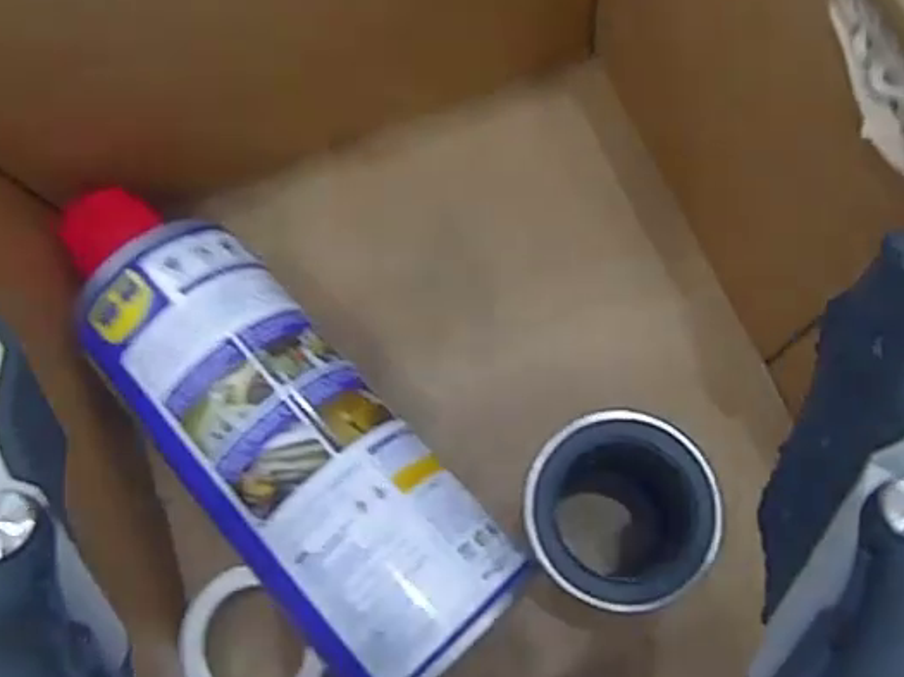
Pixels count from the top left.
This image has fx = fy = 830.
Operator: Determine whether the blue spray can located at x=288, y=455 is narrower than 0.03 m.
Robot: no
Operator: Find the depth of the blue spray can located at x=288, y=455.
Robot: 0.231 m
